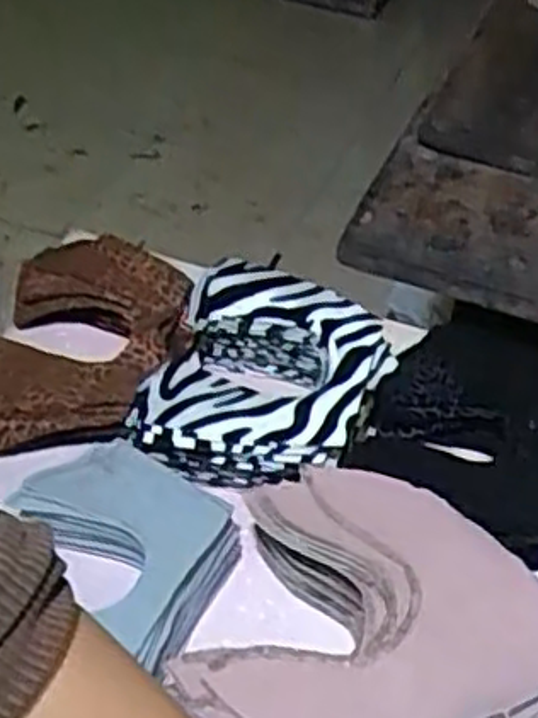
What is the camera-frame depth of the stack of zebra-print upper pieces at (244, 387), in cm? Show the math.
Opposite edges: (316, 282), (208, 484)
Physical span across the line of sight ≈ 15.0 cm
Apparent span = sqrt((316 - 208)^2 + (484 - 282)^2) = 229 px
Focal length ≈ 1020 px
Depth = focal length * physical span / apparent span = 1020 * 15.0 / 229 = 66.8 cm
